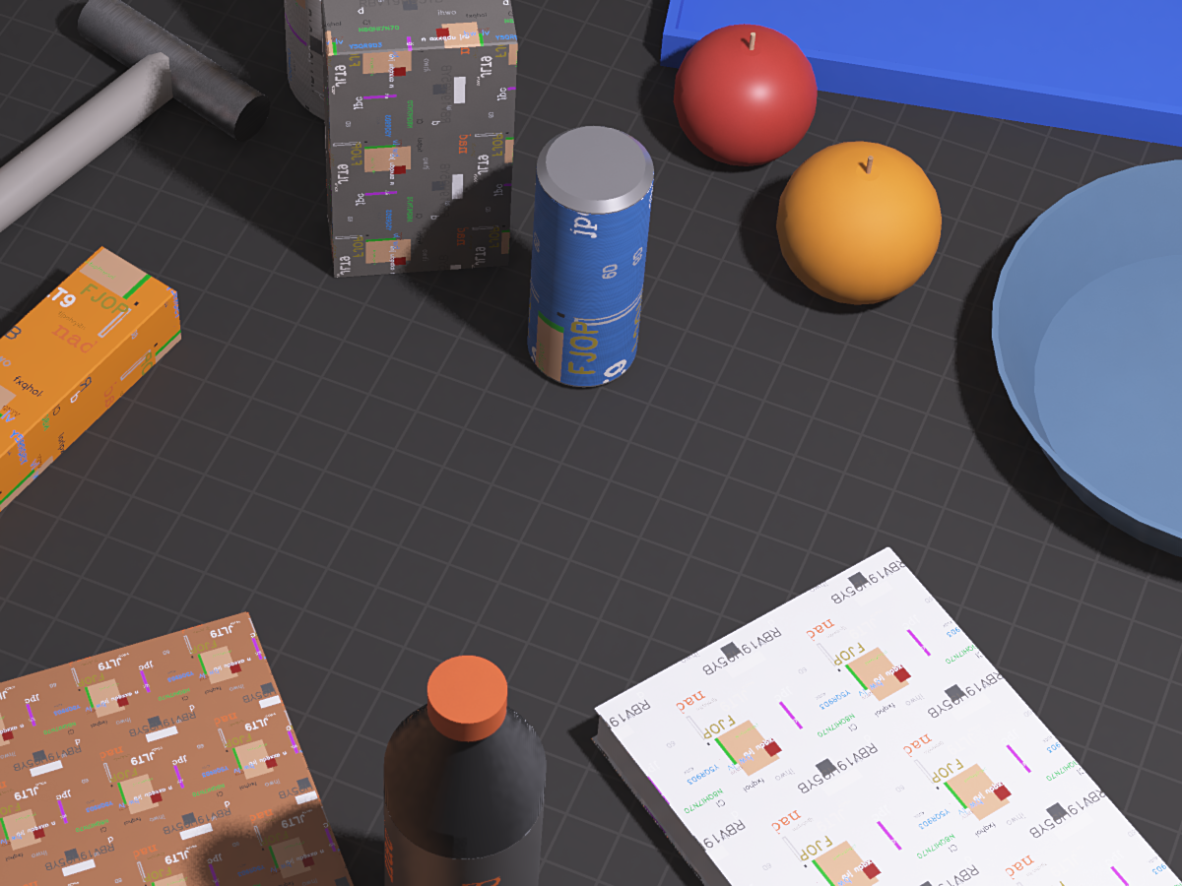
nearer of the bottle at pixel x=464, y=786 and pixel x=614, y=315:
bottle at pixel x=464, y=786
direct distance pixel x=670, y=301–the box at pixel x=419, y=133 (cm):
16
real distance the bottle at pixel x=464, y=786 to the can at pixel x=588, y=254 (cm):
31
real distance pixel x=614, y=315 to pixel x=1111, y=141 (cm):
32
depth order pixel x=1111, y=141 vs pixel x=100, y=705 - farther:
pixel x=1111, y=141
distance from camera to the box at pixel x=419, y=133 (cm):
141
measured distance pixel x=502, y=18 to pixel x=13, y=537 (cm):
33
